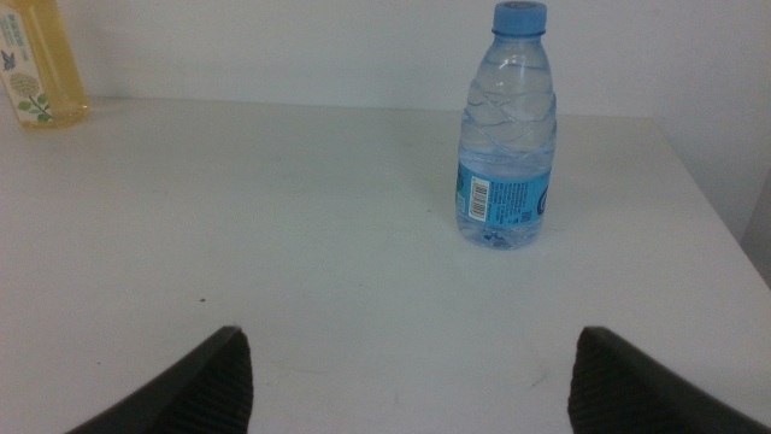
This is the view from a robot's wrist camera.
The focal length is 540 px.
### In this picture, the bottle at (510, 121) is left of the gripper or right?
right

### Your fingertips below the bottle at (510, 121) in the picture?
yes

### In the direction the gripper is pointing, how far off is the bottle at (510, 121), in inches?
approx. 9.2 inches

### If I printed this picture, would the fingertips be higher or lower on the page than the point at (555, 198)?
lower

